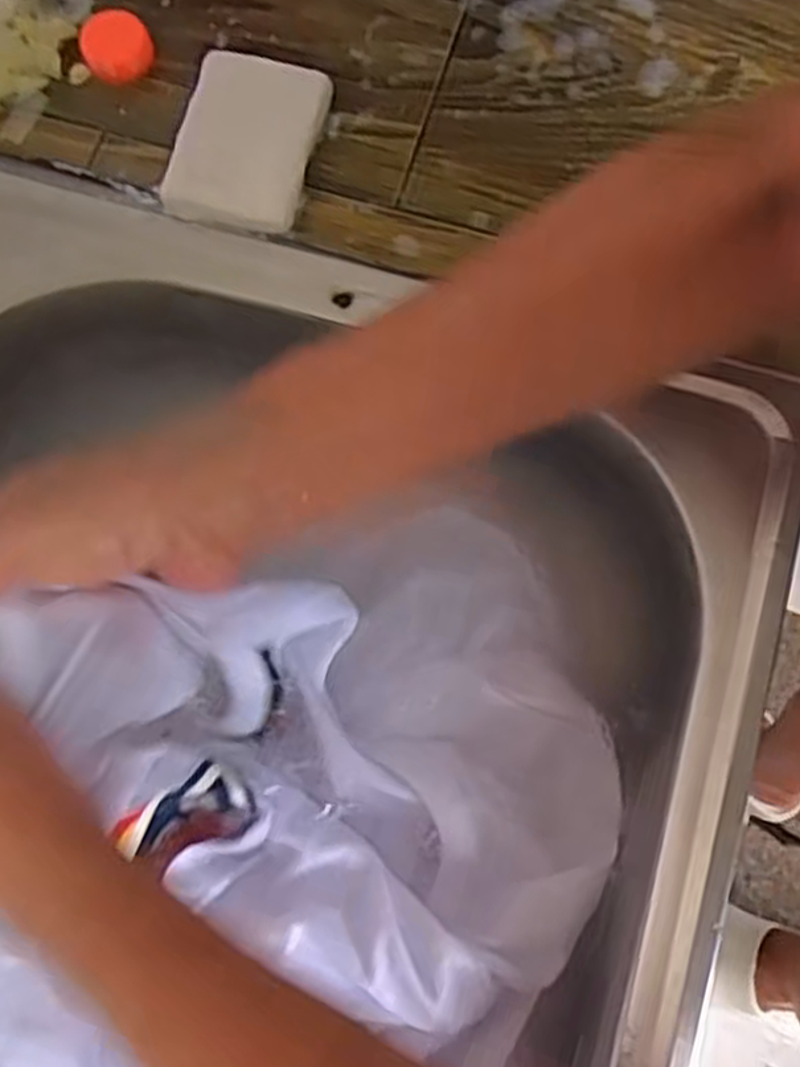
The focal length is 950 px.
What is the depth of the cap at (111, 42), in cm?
43.8
